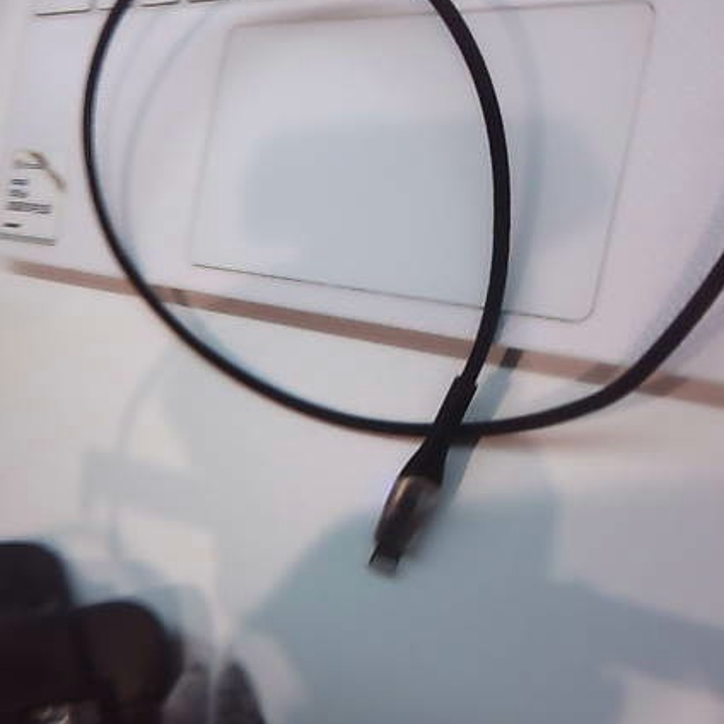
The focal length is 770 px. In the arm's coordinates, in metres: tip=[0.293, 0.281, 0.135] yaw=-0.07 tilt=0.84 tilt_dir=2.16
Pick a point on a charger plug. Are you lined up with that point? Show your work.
Charger plug: pixel (408, 511)
Where the gripper would land if lowered vertically: (495, 564)
Error right in the picture ≈ -0.017 m
Error up in the picture ≈ 0.012 m
Picture right, in the arm's axes = (cos(yaw), sin(yaw)) = (cos(-0.07), sin(-0.07)) = (0.998, -0.070)
Picture up, in the arm's axes = (-sin(yaw), cos(yaw)) = (0.070, 0.998)
Move = error right × picture right + error up × picture up = -0.017 × (0.998, -0.070) + 0.012 × (0.070, 0.998) = (-0.016, 0.013) m
Goal = tip + move = (0.293, 0.281) + (-0.016, 0.013) = (0.277, 0.294) m
Distance to move = √((-0.016)² + 0.013²) = 0.021 m
Lined up (within 0.02 m)? 0.021 ≥ 0.02, so no
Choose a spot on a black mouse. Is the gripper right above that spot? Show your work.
Black mouse: pixel (19, 680)
Where the gripper would land if lowered vertically: (495, 564)
Error right in the picture ≈ -0.117 m
Error up in the picture ≈ -0.038 m
Picture right, in the arm's axes = (cos(yaw), sin(yaw)) = (cos(-0.07), sin(-0.07)) = (0.998, -0.070)
Picture up, in the arm's axes = (-sin(yaw), cos(yaw)) = (0.070, 0.998)
Move = error right × picture right + error up × picture up = -0.117 × (0.998, -0.070) + (-0.038) × (0.070, 0.998) = (-0.119, -0.030) m
Goal = tip + move = (0.293, 0.281) + (-0.119, -0.030) = (0.174, 0.251) m
Distance to move = √((-0.119)² + (-0.030)²) = 0.123 m
Lined up (within 0.02 m)? 0.123 ≥ 0.02, so no
